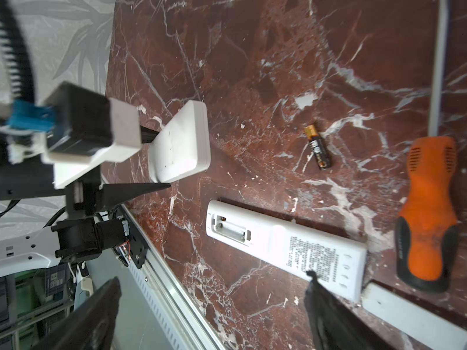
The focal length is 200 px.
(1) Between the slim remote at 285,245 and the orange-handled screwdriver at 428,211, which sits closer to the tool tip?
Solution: The slim remote.
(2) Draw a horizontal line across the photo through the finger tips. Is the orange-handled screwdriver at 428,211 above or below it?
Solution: Above.
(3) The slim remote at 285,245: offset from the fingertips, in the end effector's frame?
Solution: 8.1 cm right; 6.6 cm down; 9.2 cm forward.
